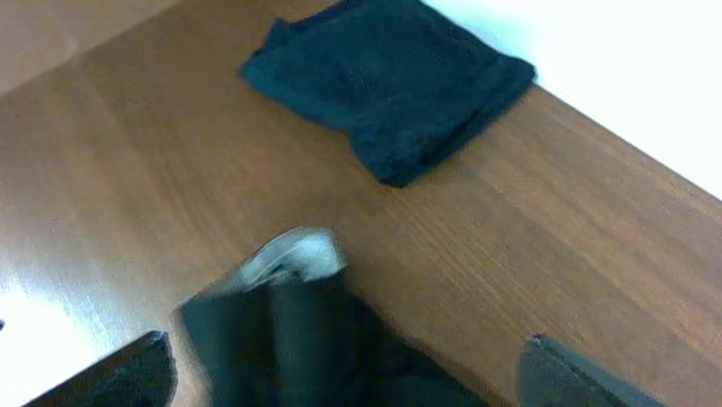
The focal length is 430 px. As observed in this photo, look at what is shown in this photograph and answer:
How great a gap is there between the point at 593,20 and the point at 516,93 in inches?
4.54

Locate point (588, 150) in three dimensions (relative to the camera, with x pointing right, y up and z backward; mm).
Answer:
(245, 57, -471)

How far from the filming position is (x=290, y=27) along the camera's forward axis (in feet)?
1.924

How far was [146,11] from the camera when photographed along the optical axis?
2.258 ft

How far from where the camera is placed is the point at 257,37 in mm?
634

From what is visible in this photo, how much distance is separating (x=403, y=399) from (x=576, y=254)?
0.687ft

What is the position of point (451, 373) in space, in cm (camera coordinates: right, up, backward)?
(7.6, -14.2, -36.6)

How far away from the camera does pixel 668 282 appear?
0.390 metres

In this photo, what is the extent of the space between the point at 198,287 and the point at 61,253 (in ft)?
0.569

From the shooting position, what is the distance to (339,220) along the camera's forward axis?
1.490 ft

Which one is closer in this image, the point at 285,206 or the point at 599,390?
the point at 599,390

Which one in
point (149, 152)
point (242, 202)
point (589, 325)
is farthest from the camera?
point (149, 152)

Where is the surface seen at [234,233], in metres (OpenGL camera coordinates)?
(-0.135, -0.032, -0.456)

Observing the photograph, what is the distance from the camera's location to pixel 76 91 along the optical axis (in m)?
0.608

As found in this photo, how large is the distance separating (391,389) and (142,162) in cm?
39.4

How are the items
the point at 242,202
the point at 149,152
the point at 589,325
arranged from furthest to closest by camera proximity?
the point at 149,152
the point at 242,202
the point at 589,325

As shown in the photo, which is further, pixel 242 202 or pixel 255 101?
pixel 255 101

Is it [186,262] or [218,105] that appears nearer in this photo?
[186,262]

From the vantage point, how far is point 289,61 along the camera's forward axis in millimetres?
540

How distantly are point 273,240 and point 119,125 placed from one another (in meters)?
0.295

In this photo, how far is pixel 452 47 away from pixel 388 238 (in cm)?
27.0

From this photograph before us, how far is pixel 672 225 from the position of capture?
417 mm

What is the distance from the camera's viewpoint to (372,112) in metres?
0.484
